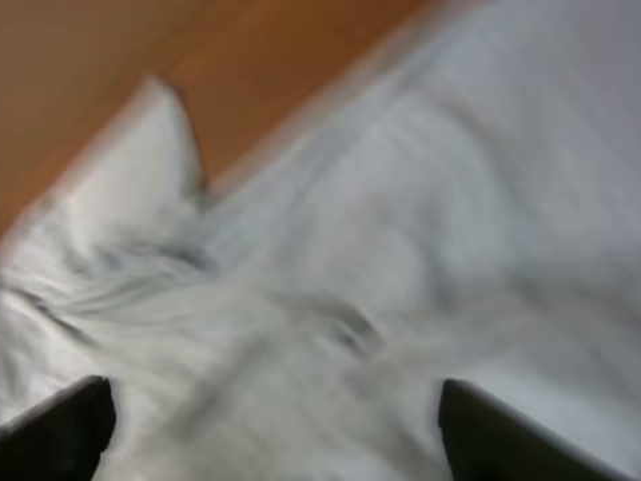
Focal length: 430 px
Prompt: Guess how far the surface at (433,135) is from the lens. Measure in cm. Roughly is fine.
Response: About 23cm

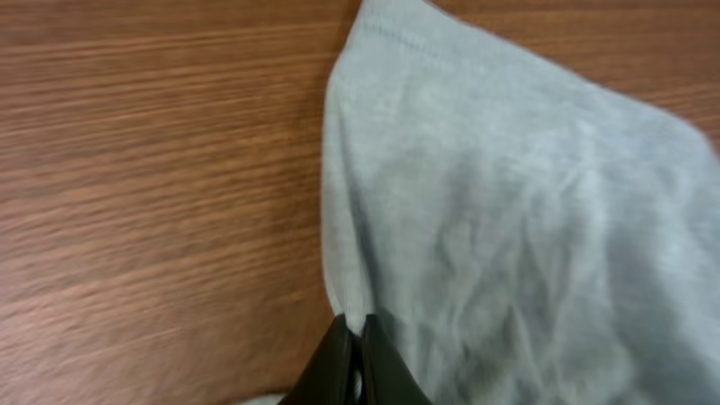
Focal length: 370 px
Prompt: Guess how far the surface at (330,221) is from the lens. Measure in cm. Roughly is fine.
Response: About 11cm

